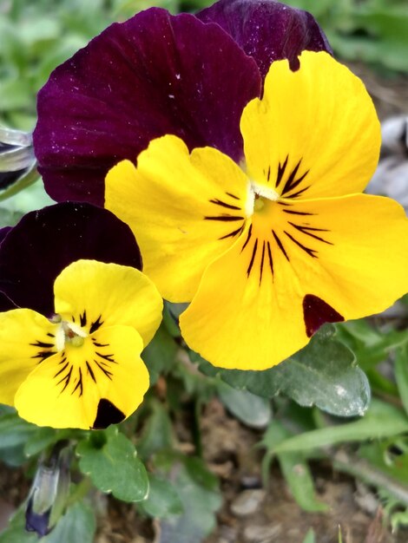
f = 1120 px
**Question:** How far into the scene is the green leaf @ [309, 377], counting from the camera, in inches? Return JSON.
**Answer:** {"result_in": 7}

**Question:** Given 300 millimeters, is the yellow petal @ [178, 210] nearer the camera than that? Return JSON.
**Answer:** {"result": true}

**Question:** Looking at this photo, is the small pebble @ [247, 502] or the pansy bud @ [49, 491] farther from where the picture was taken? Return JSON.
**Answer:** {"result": "small pebble"}

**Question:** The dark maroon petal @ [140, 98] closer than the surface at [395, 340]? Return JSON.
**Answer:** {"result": true}

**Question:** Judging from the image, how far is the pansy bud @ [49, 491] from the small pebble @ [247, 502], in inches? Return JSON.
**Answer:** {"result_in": 2}

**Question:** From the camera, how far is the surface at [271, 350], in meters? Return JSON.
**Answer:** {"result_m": 0.16}

